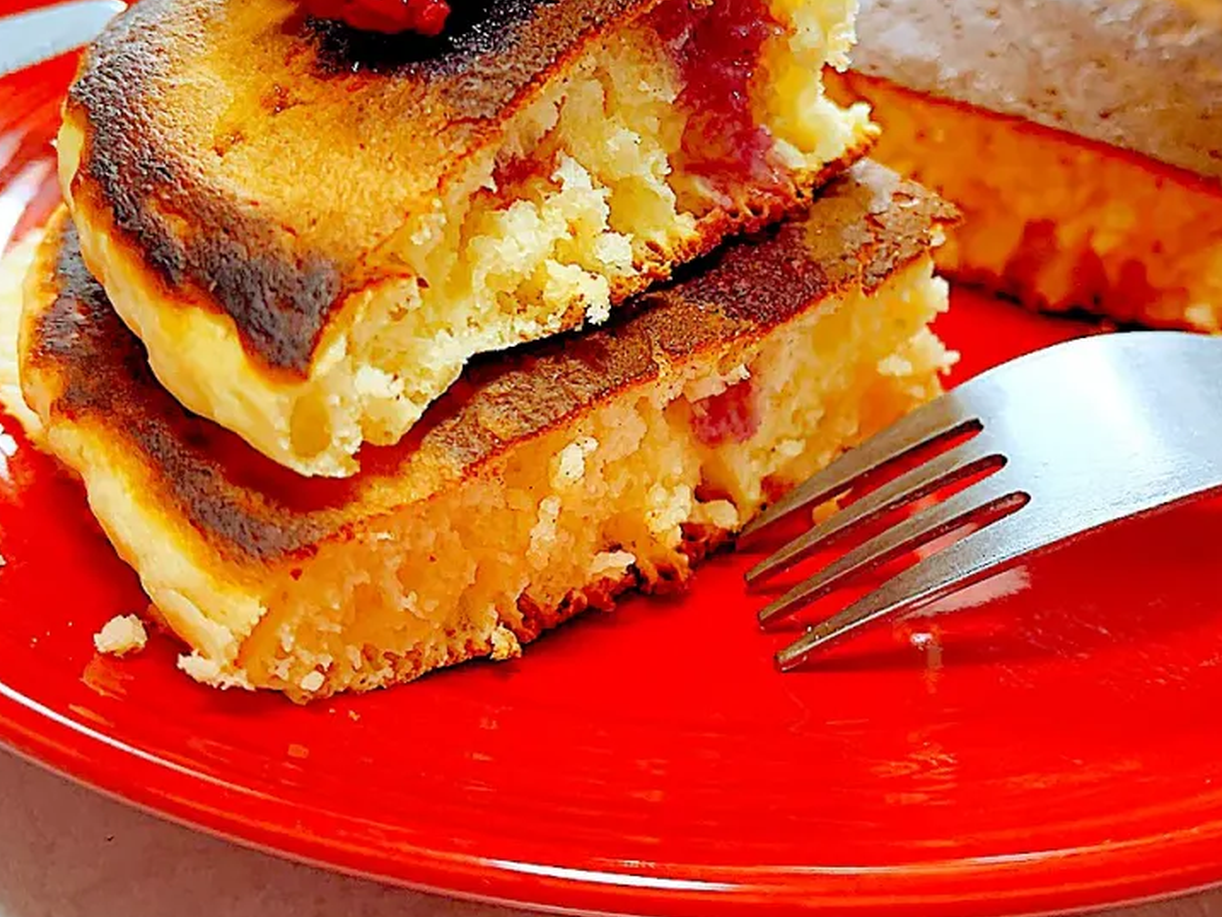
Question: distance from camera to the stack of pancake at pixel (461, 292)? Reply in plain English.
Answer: Depth: 12.6 inches.

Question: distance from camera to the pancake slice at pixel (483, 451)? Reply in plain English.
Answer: Depth: 12.5 inches.

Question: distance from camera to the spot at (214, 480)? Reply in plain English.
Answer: Depth: 12.2 inches.

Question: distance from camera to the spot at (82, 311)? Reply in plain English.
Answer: Depth: 13.2 inches.

